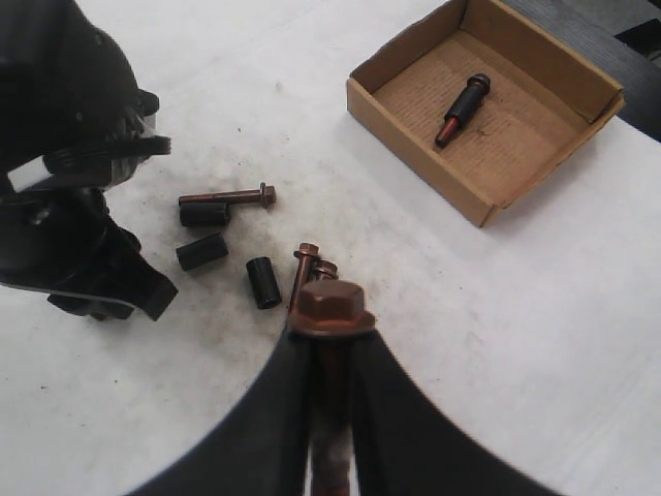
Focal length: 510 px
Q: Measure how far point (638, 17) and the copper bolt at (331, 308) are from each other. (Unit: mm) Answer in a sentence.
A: The actual distance between point (638, 17) and the copper bolt at (331, 308) is close to 1729 mm.
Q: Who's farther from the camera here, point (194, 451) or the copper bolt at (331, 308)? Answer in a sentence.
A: Ranking point (194, 451) and the copper bolt at (331, 308) by depth, the farther comes out as the copper bolt at (331, 308).
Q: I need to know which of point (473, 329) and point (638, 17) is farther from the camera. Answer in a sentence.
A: In terms of distance to the camera, between point (473, 329) and point (638, 17) the larger belongs to point (638, 17).
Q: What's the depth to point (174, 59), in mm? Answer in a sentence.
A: In camera coordinates, point (174, 59) has a depth of 457 mm.
